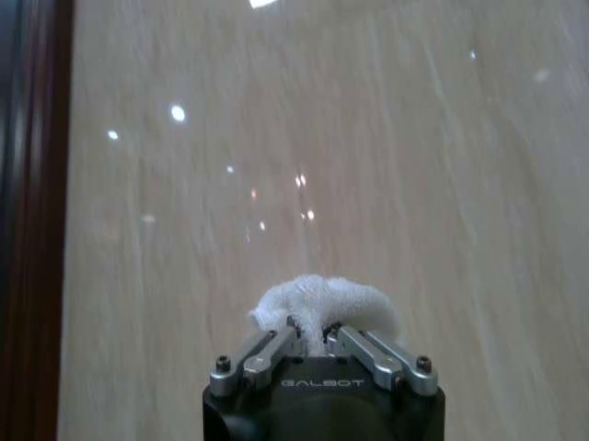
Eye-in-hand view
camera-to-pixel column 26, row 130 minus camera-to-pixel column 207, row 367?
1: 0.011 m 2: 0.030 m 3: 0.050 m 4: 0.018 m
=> 3
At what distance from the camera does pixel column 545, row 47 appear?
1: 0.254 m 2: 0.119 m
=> 1
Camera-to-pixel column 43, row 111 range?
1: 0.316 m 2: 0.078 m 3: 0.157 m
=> 1
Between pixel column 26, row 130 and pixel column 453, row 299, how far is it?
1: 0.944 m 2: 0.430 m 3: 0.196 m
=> 2
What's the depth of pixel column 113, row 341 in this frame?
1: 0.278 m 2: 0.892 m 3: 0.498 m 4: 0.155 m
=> 1
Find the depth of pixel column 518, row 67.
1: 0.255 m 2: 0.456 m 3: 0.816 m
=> 1
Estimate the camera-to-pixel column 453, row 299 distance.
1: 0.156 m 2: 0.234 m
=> 2
